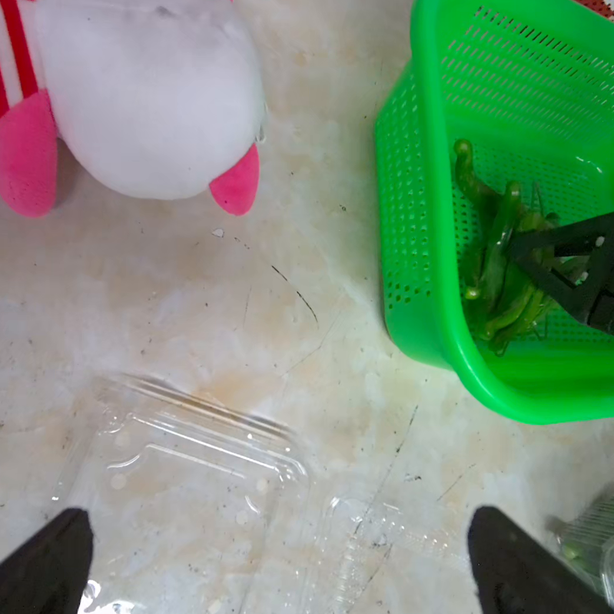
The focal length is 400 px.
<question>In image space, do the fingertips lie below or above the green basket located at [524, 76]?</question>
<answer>Below.</answer>
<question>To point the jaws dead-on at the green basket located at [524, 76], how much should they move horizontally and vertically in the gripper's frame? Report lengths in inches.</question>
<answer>Right 8 in / up 4 in.</answer>
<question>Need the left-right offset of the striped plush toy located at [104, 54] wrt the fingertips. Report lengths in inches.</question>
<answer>Left 3 in.</answer>
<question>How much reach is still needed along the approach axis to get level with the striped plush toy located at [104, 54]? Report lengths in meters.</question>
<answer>0.13 m.</answer>
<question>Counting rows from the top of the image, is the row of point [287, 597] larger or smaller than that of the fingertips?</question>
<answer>Larger.</answer>
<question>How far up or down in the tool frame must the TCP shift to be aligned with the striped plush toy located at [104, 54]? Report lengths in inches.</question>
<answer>Up 4 in.</answer>
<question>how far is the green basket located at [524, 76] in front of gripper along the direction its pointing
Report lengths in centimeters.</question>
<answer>30 cm.</answer>
